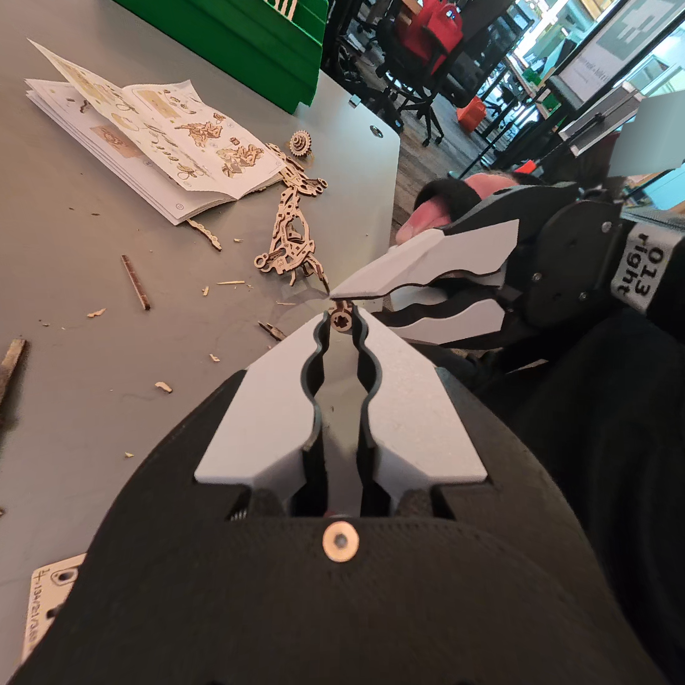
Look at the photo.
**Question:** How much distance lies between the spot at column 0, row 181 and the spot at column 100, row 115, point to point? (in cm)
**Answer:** 11.4 centimetres

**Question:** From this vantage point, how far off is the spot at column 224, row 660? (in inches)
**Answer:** 1.5 inches

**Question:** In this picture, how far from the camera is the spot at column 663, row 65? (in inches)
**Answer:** 160.5 inches

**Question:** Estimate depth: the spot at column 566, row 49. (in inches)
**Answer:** 129.2 inches

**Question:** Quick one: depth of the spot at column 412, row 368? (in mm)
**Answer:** 94 millimetres

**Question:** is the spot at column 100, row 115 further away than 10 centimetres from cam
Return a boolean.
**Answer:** true

